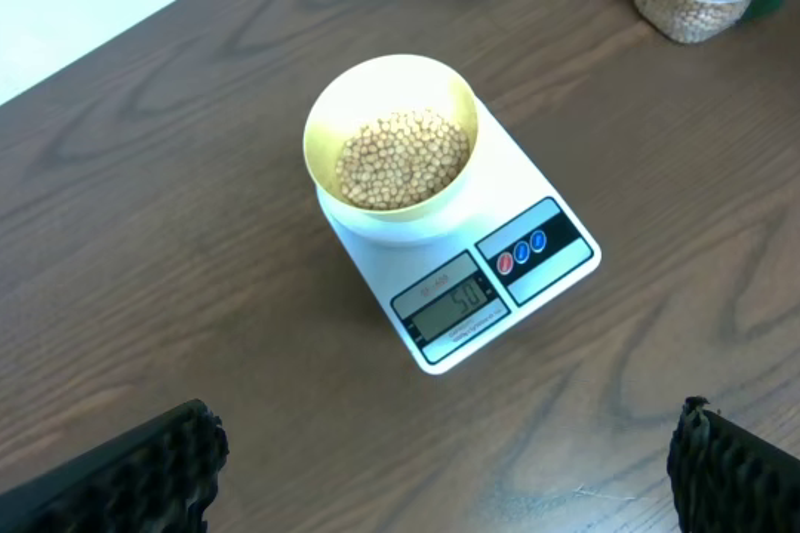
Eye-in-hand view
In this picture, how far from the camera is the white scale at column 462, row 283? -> I'd say 34.0 cm.
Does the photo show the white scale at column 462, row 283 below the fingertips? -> No.
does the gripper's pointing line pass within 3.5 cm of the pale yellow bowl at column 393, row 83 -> No
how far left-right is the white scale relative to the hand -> Just about 0.8 cm right.
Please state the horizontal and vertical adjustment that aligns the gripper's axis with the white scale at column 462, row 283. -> You'd move 0.8 cm right and 8.8 cm down.
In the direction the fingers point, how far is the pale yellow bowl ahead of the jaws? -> Around 29.5 cm to go.
